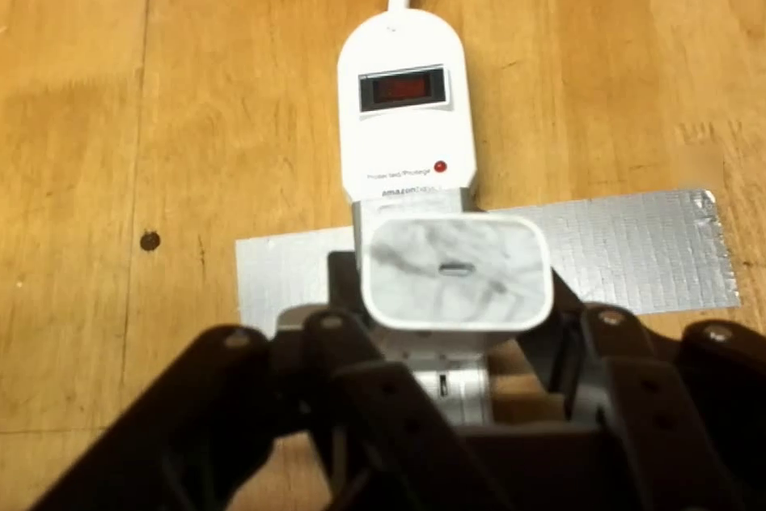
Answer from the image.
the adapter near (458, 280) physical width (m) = 0.028
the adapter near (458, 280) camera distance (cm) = 14.0
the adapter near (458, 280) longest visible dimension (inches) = 1.8
